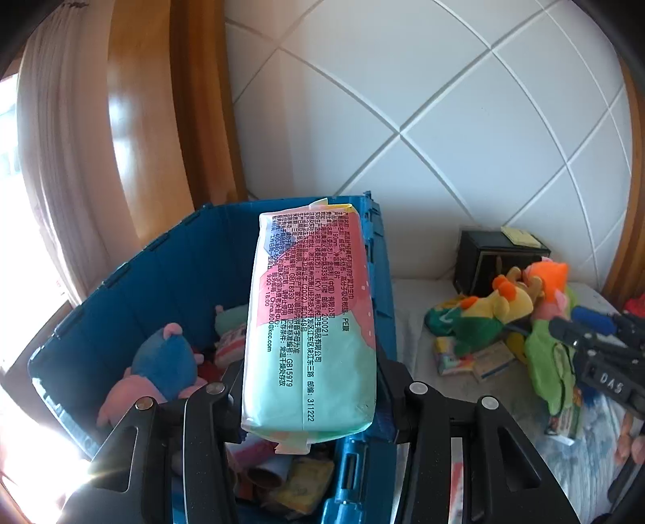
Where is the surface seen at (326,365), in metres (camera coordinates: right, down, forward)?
(0.003, 0.028, 0.074)

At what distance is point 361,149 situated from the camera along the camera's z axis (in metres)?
0.597

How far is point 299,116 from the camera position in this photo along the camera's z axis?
1.879 ft

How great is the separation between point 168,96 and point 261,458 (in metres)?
0.771

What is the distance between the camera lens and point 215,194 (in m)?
0.627

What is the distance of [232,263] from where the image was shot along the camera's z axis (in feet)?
2.117

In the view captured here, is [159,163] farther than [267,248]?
Yes

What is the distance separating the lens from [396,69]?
453 millimetres

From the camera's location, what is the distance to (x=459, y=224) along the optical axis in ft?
2.122

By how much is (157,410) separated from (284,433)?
0.144 ft

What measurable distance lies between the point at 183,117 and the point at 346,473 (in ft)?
2.456

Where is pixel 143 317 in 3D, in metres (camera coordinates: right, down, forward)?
(-0.308, 0.074, 0.355)

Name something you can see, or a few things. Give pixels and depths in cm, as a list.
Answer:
- open blue crate (133, 274): 34.2 cm

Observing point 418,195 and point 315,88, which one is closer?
point 315,88

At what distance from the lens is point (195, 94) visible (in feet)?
1.538

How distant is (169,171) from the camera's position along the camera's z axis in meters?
0.551

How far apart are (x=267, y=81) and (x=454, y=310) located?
2.530ft

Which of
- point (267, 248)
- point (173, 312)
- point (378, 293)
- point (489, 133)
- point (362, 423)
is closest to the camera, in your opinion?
point (362, 423)
